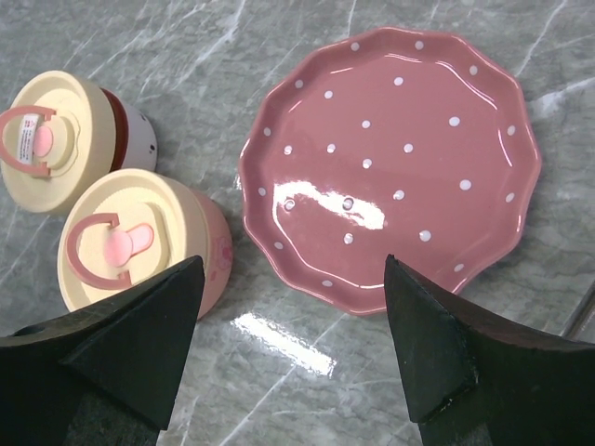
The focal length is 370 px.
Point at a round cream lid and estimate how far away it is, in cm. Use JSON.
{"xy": [57, 150], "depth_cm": 28.4}
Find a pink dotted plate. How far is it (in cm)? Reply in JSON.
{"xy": [393, 146], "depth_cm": 25.2}
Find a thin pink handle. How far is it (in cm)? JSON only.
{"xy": [110, 218], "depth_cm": 25.3}
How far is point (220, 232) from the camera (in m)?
0.265
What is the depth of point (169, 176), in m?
0.329
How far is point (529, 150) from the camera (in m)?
0.210
